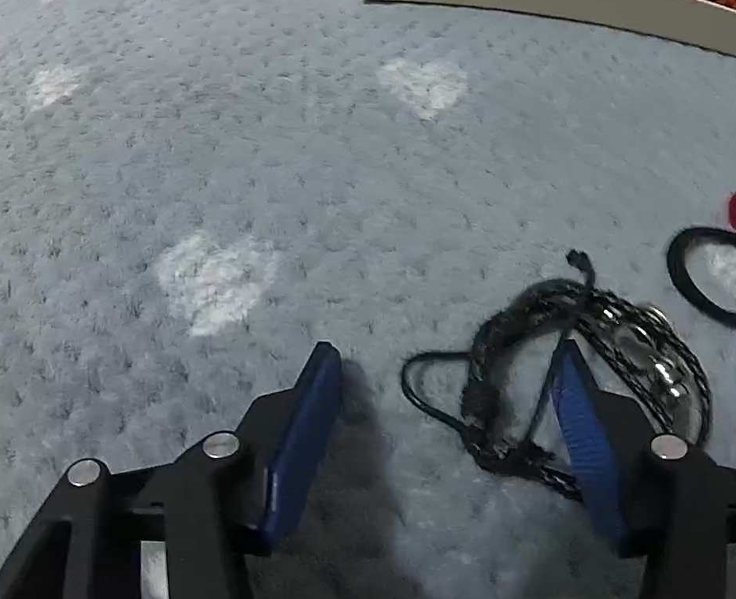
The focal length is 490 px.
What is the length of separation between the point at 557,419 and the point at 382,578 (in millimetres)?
61

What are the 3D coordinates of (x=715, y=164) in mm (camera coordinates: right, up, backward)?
(156, 58, -173)

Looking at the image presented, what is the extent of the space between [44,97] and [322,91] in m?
0.15

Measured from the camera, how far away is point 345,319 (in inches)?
5.40

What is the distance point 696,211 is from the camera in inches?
6.20

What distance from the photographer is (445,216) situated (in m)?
0.16

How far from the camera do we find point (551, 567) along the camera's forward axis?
96 millimetres

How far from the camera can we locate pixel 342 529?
0.343 feet

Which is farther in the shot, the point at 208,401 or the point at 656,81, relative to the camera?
the point at 656,81

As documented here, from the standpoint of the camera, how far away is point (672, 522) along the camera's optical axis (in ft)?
0.18

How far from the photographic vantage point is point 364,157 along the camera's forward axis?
0.559 feet

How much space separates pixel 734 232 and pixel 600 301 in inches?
3.12

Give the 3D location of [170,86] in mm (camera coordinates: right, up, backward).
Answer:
(-93, 91, -192)

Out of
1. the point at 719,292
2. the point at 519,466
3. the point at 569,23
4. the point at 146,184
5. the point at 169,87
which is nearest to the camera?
the point at 519,466

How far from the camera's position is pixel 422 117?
0.18m

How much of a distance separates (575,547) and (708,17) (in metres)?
0.30

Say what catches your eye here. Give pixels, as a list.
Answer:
- black braided bracelet (509, 360)

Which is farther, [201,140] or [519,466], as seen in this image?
[201,140]
